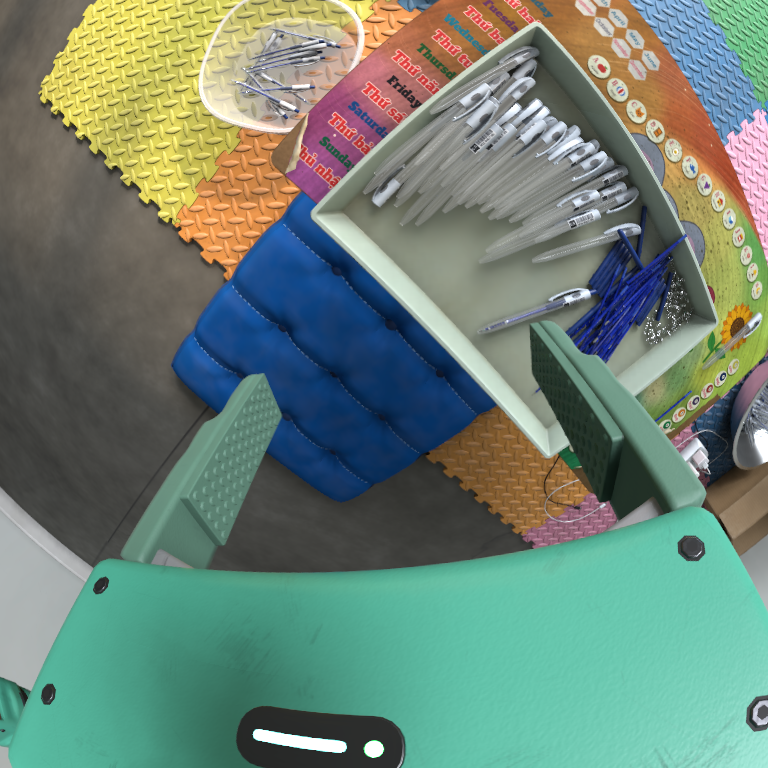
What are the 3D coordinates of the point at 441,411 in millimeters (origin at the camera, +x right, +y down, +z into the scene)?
(111, 53, 724)

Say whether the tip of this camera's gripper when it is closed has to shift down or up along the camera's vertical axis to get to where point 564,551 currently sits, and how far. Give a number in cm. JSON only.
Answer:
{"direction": "down", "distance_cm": 2.6}

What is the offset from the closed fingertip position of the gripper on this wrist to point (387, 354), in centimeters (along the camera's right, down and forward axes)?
(0.1, -4.8, 52.4)

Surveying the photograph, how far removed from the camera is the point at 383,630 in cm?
3.9

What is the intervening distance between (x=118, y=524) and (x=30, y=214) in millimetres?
1142

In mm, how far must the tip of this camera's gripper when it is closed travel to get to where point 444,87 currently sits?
257

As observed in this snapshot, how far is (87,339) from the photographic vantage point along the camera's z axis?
761 millimetres

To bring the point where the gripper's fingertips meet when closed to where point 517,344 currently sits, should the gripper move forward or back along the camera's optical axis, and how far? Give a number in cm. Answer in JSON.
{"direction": "forward", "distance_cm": 23.3}

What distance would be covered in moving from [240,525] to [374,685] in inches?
46.91

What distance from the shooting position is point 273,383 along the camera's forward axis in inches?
28.15

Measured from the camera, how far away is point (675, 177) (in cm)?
27.2

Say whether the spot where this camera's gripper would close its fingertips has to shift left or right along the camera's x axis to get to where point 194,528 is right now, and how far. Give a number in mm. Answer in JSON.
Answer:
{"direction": "left", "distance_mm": 58}

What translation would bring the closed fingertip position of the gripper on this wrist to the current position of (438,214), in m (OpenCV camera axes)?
(0.045, -0.150, 0.173)

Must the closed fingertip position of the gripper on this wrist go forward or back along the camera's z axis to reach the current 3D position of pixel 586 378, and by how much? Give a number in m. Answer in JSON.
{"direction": "back", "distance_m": 0.053}

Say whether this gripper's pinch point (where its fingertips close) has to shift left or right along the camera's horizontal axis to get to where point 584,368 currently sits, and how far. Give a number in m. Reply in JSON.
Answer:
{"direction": "right", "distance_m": 0.052}

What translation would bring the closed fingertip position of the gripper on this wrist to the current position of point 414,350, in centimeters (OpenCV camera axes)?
(4.9, -5.5, 52.6)

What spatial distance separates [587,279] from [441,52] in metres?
0.261

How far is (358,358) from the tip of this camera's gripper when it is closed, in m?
0.531

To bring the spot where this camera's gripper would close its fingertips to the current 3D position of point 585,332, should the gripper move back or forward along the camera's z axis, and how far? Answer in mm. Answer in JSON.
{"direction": "forward", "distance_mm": 210}

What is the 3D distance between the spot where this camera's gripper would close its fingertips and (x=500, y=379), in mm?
280
